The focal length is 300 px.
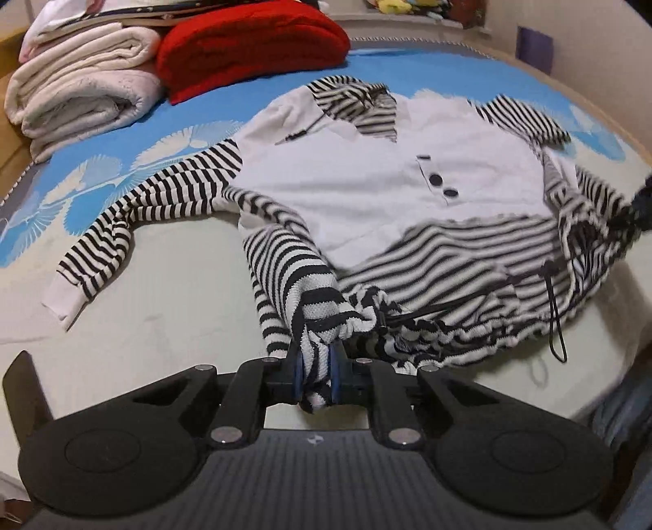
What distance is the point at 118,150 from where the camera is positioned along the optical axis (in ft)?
1.91

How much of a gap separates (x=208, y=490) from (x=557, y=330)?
0.32 meters

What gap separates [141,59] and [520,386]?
109.3 cm

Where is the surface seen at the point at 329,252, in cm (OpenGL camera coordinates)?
(1.1, 2.3, -31.1)

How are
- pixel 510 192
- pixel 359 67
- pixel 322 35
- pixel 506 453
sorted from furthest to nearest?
pixel 359 67
pixel 322 35
pixel 510 192
pixel 506 453

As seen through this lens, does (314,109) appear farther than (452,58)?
No

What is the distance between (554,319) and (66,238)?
0.70 meters

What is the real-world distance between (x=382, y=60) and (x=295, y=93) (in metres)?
0.58

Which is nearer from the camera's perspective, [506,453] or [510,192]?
[506,453]

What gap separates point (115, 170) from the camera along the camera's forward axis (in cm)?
51.8

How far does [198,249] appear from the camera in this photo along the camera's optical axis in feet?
1.13

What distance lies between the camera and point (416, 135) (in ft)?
1.48

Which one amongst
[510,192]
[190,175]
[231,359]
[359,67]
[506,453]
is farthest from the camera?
[359,67]

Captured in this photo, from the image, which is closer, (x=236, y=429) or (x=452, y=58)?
(x=236, y=429)

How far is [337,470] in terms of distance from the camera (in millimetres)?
50

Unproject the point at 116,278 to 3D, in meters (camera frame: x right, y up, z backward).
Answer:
(-0.257, -0.005, -0.328)

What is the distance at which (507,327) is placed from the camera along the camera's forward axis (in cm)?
22.4

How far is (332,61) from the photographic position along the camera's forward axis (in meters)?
0.78

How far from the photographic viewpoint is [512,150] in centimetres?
40.6

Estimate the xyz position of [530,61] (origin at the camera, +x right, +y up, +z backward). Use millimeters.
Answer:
(1068, 1070, -955)

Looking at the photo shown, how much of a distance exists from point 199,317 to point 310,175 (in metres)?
0.23

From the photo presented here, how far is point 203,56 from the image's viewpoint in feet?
2.14

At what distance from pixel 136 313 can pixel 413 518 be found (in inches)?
13.24
